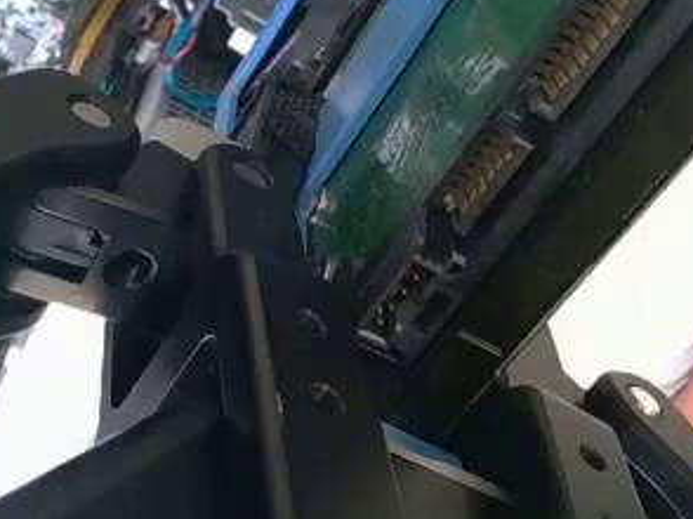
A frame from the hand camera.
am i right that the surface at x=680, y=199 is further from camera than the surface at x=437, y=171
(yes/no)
yes

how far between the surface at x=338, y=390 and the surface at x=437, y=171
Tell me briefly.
I get 3.2 centimeters.

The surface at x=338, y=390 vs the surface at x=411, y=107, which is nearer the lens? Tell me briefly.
The surface at x=338, y=390 is in front.

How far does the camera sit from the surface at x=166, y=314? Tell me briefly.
It's roughly 10.9 centimeters from the lens.

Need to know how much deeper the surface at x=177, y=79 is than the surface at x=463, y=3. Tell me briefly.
Something like 24.3 centimeters.

